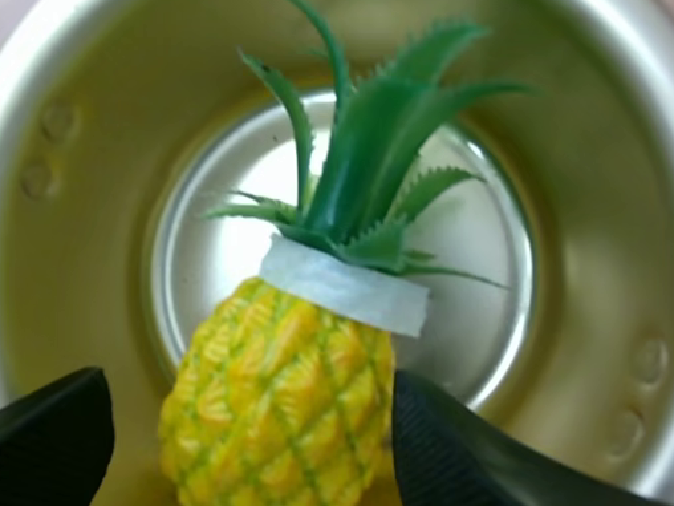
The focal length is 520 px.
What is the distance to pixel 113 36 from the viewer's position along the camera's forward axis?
0.393 feet

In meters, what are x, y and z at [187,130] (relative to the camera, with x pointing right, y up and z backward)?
(-0.049, 0.040, -0.165)

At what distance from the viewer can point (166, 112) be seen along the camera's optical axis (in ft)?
0.502

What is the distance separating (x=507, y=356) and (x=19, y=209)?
14.4 centimetres

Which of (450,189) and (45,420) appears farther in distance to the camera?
(450,189)

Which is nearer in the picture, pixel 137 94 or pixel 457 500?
pixel 457 500

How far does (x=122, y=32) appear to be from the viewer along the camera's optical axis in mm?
121

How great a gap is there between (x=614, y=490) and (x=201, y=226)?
14.4 centimetres

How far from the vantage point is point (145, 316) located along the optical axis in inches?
6.71

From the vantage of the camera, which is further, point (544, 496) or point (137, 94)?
point (137, 94)

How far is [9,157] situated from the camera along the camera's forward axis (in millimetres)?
114

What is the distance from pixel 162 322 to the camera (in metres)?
0.173

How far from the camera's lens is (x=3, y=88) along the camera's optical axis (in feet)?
0.359

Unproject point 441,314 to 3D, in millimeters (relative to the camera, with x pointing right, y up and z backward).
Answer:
(33, -20, -168)

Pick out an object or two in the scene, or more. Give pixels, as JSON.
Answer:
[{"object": "yellow pineapple", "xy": [277, 425]}]

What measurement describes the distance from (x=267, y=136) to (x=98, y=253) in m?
0.067

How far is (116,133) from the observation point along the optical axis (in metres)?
0.142

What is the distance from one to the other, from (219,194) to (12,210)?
0.230ft
